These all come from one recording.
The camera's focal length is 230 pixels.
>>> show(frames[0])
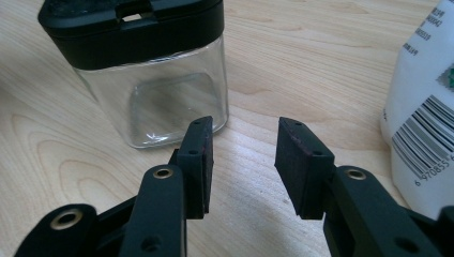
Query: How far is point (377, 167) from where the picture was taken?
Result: 13.2 centimeters
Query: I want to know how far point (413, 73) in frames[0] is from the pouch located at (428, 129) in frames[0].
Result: 2.7 centimeters
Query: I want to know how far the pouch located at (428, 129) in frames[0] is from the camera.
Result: 10.3 centimeters
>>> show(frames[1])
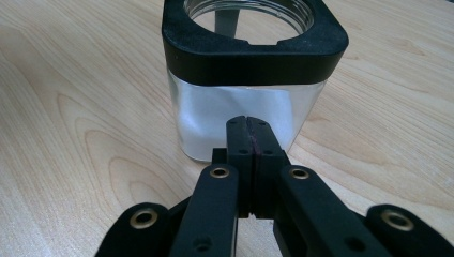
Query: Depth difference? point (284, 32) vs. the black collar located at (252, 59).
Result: 16.4 centimeters
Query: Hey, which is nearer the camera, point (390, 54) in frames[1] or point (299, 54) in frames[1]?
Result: point (299, 54) in frames[1]
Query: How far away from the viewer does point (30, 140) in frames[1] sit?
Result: 14.5 centimeters
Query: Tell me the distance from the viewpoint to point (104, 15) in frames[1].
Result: 24.3 centimeters
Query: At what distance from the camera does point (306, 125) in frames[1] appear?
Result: 16.8 centimeters
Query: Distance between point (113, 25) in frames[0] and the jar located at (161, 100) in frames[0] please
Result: 4.3 centimeters
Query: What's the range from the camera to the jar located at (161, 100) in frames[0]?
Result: 11.9 centimeters
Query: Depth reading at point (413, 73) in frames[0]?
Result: 10.9 centimeters
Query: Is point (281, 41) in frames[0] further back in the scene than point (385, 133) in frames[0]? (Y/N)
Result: Y
